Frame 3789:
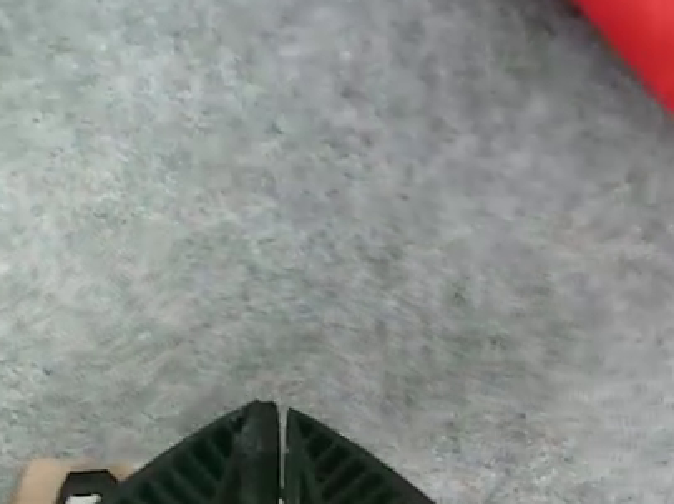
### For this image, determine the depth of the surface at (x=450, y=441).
22.4 cm

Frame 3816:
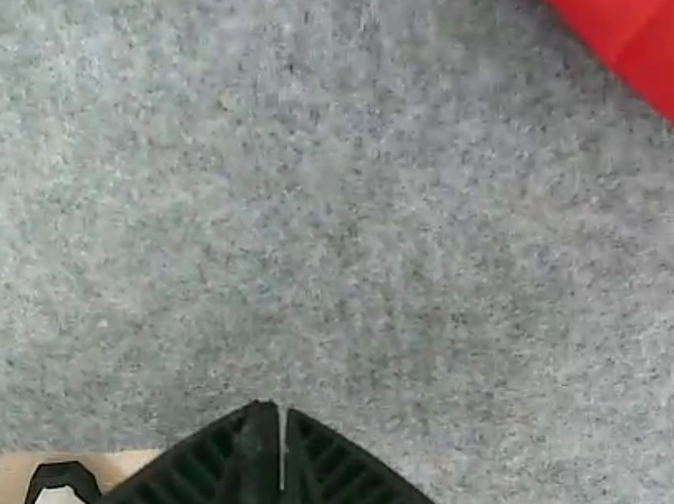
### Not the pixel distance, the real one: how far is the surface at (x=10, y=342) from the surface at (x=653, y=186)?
18.0 cm

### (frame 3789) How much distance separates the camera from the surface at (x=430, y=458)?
22.7 cm

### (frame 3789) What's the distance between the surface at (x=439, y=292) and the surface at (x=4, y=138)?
12.0 cm

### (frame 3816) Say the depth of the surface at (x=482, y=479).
22.7 cm

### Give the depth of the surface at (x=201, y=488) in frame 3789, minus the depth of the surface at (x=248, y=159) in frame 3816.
-8.5 cm

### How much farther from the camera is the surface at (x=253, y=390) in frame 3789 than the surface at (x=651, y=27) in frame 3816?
6.4 cm

